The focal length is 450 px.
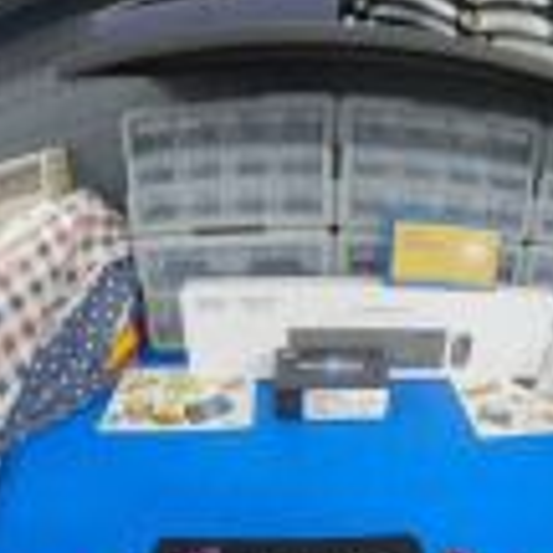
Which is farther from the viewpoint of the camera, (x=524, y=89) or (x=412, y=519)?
(x=524, y=89)

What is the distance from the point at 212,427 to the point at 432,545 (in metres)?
0.306

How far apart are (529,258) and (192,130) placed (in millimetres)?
522

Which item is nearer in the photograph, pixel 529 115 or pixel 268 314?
pixel 268 314

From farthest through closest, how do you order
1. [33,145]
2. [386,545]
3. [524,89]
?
1. [33,145]
2. [524,89]
3. [386,545]

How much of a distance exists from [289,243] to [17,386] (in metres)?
0.423

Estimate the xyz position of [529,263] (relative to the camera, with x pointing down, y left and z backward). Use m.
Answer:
(-0.037, -0.382, -0.611)

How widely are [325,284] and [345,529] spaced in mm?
318

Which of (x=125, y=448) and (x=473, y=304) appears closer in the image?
(x=125, y=448)

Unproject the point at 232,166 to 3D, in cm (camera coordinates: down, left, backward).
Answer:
(-15.3, 6.1, -60.3)

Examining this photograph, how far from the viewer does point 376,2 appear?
1.531ft

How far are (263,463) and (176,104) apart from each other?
47.1cm

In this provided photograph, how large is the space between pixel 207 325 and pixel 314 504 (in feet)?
0.951

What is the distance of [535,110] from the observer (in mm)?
680

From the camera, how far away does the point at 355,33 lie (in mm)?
395

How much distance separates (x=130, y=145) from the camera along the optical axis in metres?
0.592

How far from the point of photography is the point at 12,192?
767mm

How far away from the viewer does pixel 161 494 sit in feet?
1.441

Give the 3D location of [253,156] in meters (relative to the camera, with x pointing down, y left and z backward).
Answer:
(-0.165, 0.033, -0.595)

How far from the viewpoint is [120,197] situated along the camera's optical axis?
790mm

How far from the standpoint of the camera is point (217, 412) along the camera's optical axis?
571mm

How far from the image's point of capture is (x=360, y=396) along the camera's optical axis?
1.730 ft

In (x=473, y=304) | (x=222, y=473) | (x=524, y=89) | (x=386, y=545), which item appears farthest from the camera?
(x=524, y=89)
